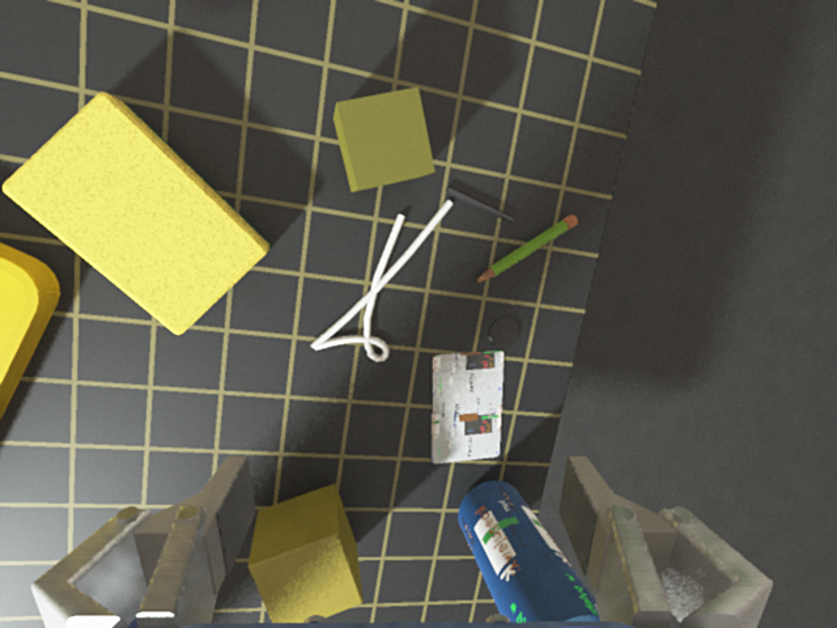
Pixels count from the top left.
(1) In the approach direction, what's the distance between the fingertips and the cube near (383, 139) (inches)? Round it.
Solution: Estimated 6 in.
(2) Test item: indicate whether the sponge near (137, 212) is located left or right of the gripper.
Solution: Left, as far as I can tell.
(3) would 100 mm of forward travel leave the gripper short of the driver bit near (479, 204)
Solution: yes
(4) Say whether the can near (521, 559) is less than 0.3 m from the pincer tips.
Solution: yes
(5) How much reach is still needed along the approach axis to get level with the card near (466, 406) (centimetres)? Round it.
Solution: Around 18 cm forward.
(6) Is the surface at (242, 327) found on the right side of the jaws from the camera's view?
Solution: no
